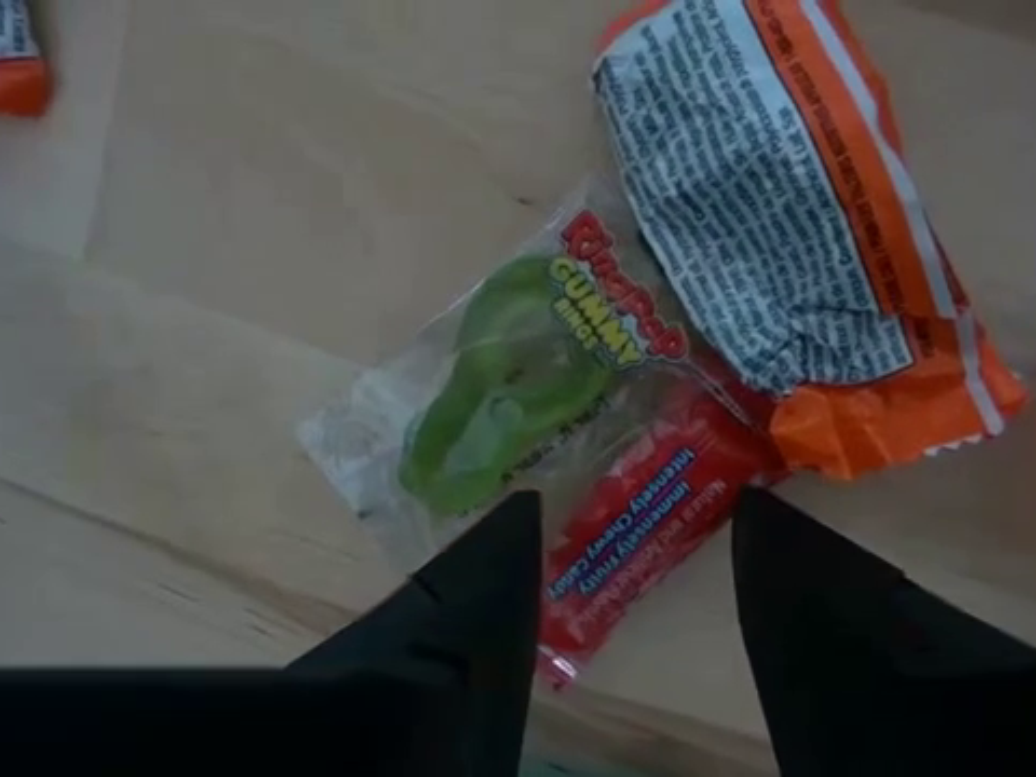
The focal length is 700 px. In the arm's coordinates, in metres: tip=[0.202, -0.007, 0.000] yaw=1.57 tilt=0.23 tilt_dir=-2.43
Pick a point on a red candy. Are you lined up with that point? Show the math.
Red candy: at (642, 525)
Spot straight below the gripper: (626, 498)
Offset right in the image ~ 0.002 m
Offset up in the image ~ -0.004 m
Image right, in the arm's axes = (cos(yaw), sin(yaw)) = (cos(1.57), sin(1.57)) = (0.001, 1.000)
Image up, in the arm's axes = (-sin(yaw), cos(yaw)) = (-1.000, 0.001)
Move = offset right * image right + offset up * image up = 0.002 * (0.001, 1.000) + (-0.004) * (-1.000, 0.001) = (0.004, 0.002) m
Goal = tip + move = (0.202, -0.007) + (0.004, 0.002) = (0.206, -0.005) m
Length of the move = sqrt(0.004**2 + 0.002**2) = 0.004 m
Lined up (within 0.02 m)? 0.004 < 0.02, so yes
